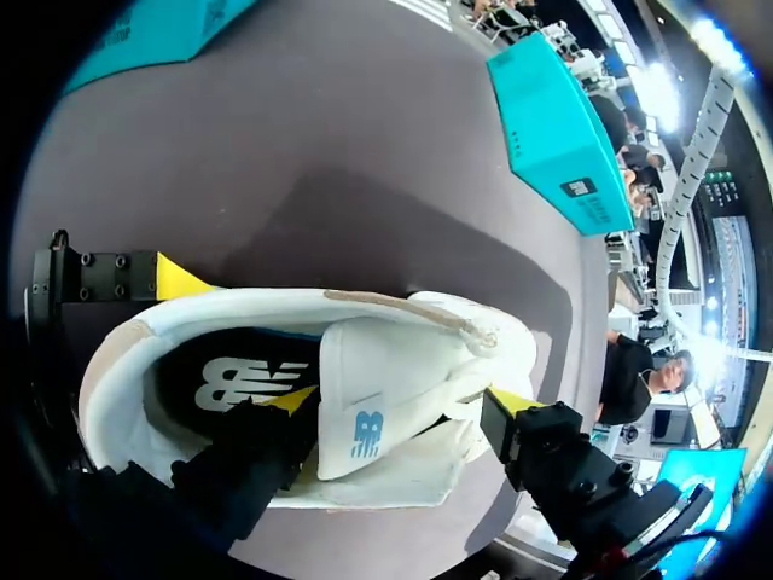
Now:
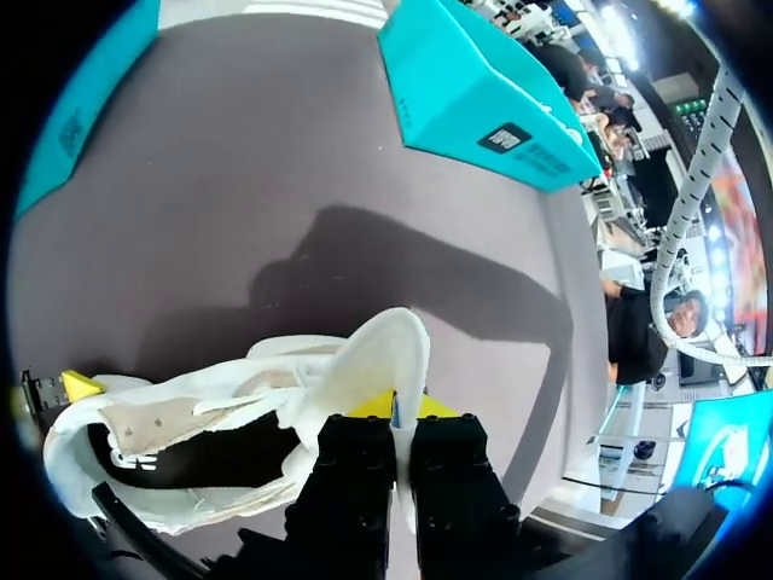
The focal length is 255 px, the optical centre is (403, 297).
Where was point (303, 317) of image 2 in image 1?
[444, 281]
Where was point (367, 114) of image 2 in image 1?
[489, 134]
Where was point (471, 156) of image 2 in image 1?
[549, 193]
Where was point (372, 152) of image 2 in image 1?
[493, 168]
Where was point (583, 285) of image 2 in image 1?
[596, 324]
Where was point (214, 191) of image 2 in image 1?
[384, 144]
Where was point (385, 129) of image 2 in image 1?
[499, 152]
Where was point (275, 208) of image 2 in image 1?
[433, 184]
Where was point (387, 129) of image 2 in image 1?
[500, 152]
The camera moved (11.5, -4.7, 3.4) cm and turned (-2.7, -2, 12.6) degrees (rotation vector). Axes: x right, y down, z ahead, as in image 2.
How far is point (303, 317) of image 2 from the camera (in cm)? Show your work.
Same point in image 1: (444, 281)
Lens distortion: small
With the camera's turn undone = (444, 281) rotated by (2.7, 2, -12.6) degrees = (447, 259)
Parallax in x = 447 − 303 = 144 px
Pixels from centre = 447 − 403 = 44 px
Depth = (focal length × move right − pixels from centre × move ahead) ÷ parallax = (255 × 11.5 − 44 × 3.4) ÷ 144 = (2932.5 − 149.6) ÷ 144 = 2782.9 ÷ 144 = 19.3 cm
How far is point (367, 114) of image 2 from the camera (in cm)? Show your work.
Same point in image 1: (489, 134)
Lens distortion: too large to triangulate
Estimated depth ≈ 23.5 cm
